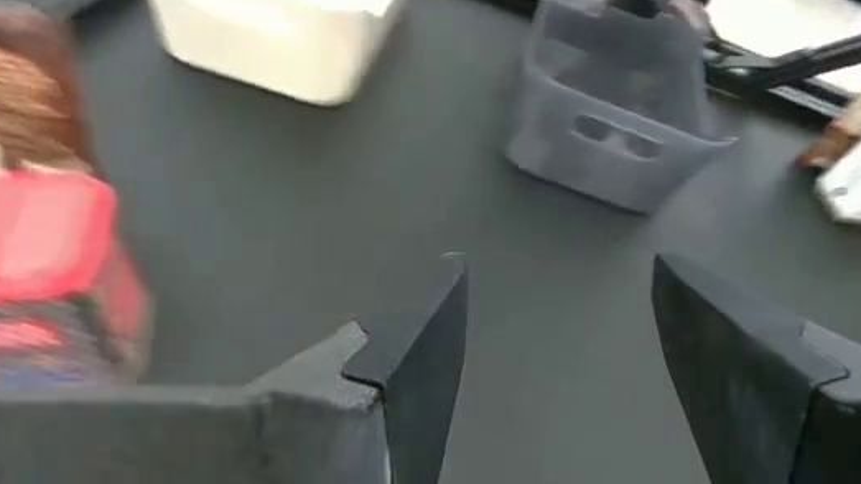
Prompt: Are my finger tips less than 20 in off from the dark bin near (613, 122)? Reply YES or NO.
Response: YES.

